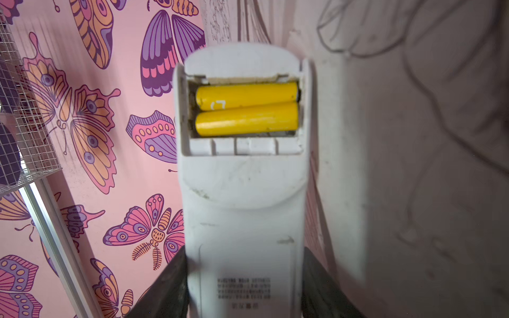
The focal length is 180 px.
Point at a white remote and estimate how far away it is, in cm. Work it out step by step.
Position in the image: (243, 206)
Endpoints: (178, 180), (307, 180)
Apparent size = 307 - 178 = 129 px
True size: about 5.4 cm
Distance = focal length * true size / apparent size = 180 * 5.4 / 129 = 7.5 cm
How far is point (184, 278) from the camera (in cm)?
8.4
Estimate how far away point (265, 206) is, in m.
0.074
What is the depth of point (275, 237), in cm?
7.8
